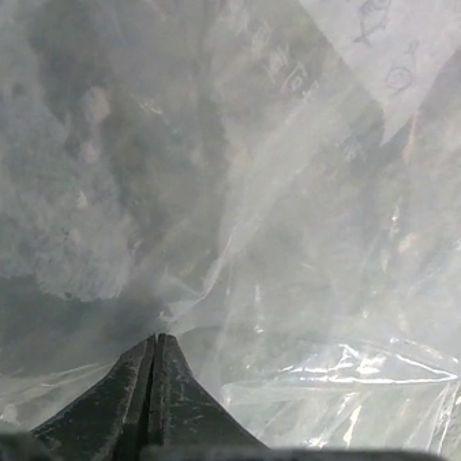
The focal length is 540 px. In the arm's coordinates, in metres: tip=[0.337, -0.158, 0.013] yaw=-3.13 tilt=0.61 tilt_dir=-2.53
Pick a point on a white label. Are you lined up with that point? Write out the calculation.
White label: pixel (396, 11)
Where the gripper would land if lowered vertically: (169, 332)
Offset right in the image ≈ 0.068 m
Offset up in the image ≈ 0.081 m
Image right, in the arm's axes = (cos(yaw), sin(yaw)) = (cos(-3.13), sin(-3.13)) = (-1.000, -0.012)
Image up, in the arm's axes = (-sin(yaw), cos(yaw)) = (0.012, -1.000)
Move = offset right · image right + offset up · image up = 0.068 · (-1.000, -0.012) + 0.081 · (0.012, -1.000) = (-0.067, -0.082) m
Goal = tip + move = (0.337, -0.158) + (-0.067, -0.082) = (0.270, -0.240) m
Distance to move = √((-0.067)² + (-0.082)²) = 0.106 m
Lined up (within 0.02 m)? 0.106 ≥ 0.02, so no
